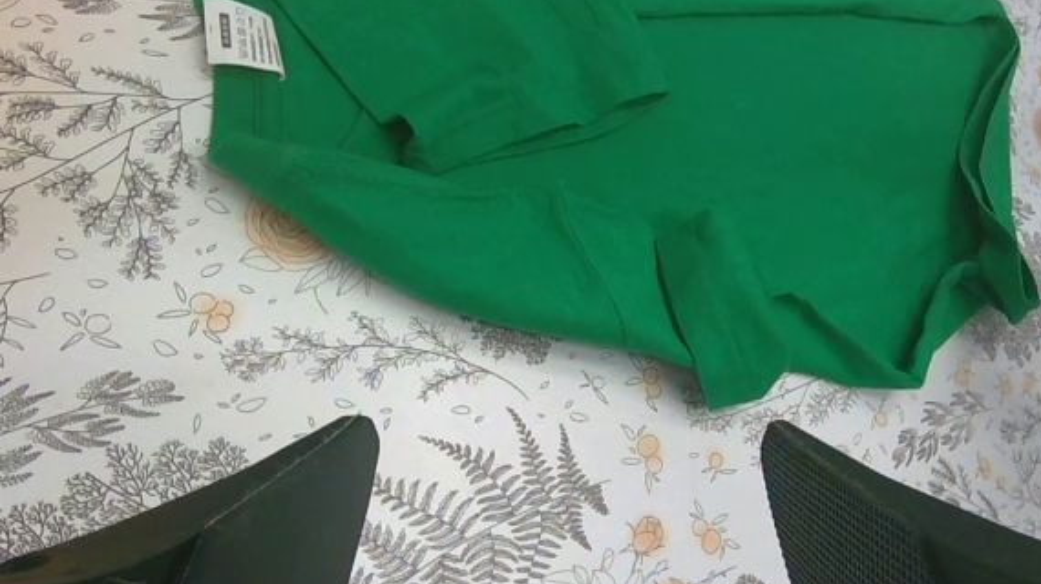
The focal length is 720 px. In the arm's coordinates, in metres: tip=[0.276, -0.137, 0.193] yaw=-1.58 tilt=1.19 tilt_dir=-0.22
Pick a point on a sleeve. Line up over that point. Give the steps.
Sleeve: pixel (468, 37)
Where the gripper would land: (373, 487)
Offset right in the picture ~ 0.025 m
Offset up in the picture ~ 0.216 m
Picture right, in the arm's axes = (cos(yaw), sin(yaw)) = (cos(-1.58), sin(-1.58)) = (-0.009, -1.000)
Picture up, in the arm's axes = (-sin(yaw), cos(yaw)) = (1.000, -0.009)
Move = offset right * picture right + offset up * picture up = 0.025 * (-0.009, -1.000) + 0.216 * (1.000, -0.009) = (0.216, -0.027) m
New position = tip + move = (0.276, -0.137) + (0.216, -0.027) = (0.492, -0.164) m
Length of the move = sqrt(0.216**2 + (-0.027)**2) = 0.218 m
Lined up to begin with (within 0.02 m)? 0.218 >= 0.02, so no
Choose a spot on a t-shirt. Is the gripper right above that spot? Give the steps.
T-shirt: pixel (700, 137)
Where the gripper would land: (373, 487)
Offset right in the picture ~ 0.170 m
Offset up in the picture ~ 0.207 m
Picture right, in the arm's axes = (cos(yaw), sin(yaw)) = (cos(-1.58), sin(-1.58)) = (-0.009, -1.000)
Picture up, in the arm's axes = (-sin(yaw), cos(yaw)) = (1.000, -0.009)
Move = offset right * picture right + offset up * picture up = 0.170 * (-0.009, -1.000) + 0.207 * (1.000, -0.009) = (0.205, -0.172) m
New position = tip + move = (0.276, -0.137) + (0.205, -0.172) = (0.481, -0.309) m
Length of the move = sqrt(0.205**2 + (-0.172)**2) = 0.268 m
Lined up (within 0.02 m)? 0.268 >= 0.02, so no
